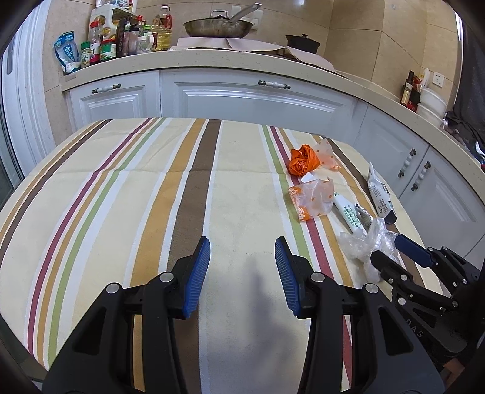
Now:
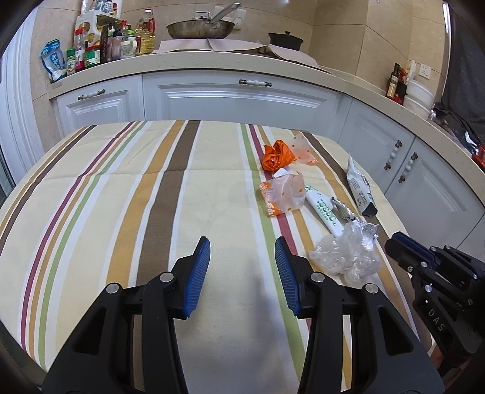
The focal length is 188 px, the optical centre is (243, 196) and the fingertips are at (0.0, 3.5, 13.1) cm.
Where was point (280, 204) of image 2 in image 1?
[309, 209]
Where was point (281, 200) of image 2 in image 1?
[310, 205]
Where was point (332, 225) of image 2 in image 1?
[357, 231]
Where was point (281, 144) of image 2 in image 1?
[307, 148]
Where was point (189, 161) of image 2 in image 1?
[214, 161]
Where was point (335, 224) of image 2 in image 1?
[360, 229]
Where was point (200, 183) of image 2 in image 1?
[228, 185]
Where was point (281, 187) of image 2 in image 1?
[311, 192]
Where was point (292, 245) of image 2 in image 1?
[321, 249]
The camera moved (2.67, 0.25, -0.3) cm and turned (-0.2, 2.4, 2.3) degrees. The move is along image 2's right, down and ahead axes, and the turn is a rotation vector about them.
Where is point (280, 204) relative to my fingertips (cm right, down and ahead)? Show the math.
Match in image 1: (309, 209)
Lens distortion: too large to triangulate
Depth ≈ 21.1 cm
Right of the camera = (x - centre x) · depth / focal length = (280 - 243) · 21.1 / 188 = 4.2 cm
Down from the camera = (y - centre y) · depth / focal length = (204 - 196) · 21.1 / 188 = 0.9 cm
Offset = (right, down, depth) - fingertips = (4.2, 0.9, 21.1) - (0.0, 3.5, 13.1) = (4.2, -2.6, 8.0) cm
Between the fingers? no
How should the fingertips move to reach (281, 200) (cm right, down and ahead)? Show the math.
Match in image 1: (310, 205)
Lens distortion: too large to triangulate
Depth ≈ 21.2 cm
Right of the camera = (x - centre x) · depth / focal length = (281 - 243) · 21.2 / 188 = 4.3 cm
Down from the camera = (y - centre y) · depth / focal length = (200 - 196) · 21.2 / 188 = 0.5 cm
Offset = (right, down, depth) - fingertips = (4.3, 0.5, 21.2) - (0.0, 3.5, 13.1) = (4.3, -3.0, 8.1) cm
Between the fingers? no
